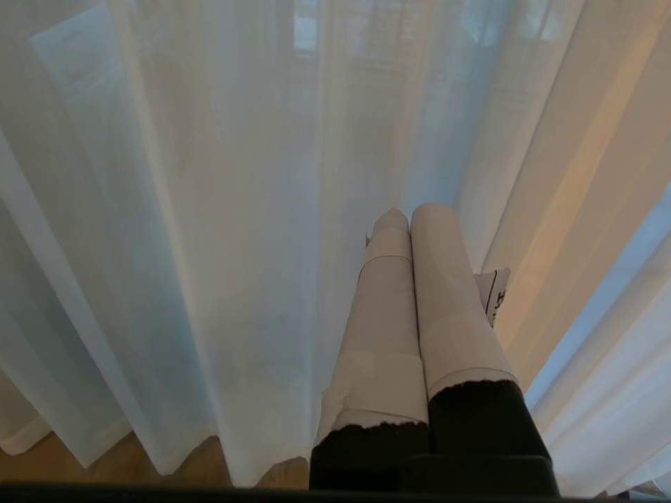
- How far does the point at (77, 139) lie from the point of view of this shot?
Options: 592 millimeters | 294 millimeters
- 592 millimeters
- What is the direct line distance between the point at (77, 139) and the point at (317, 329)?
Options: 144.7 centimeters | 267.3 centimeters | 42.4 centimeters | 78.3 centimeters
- 42.4 centimeters
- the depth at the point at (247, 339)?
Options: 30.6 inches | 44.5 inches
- 30.6 inches
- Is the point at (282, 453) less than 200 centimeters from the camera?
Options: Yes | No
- Yes
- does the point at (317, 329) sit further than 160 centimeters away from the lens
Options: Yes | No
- No
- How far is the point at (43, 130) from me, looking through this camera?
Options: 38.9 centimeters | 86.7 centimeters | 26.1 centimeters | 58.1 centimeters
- 58.1 centimeters
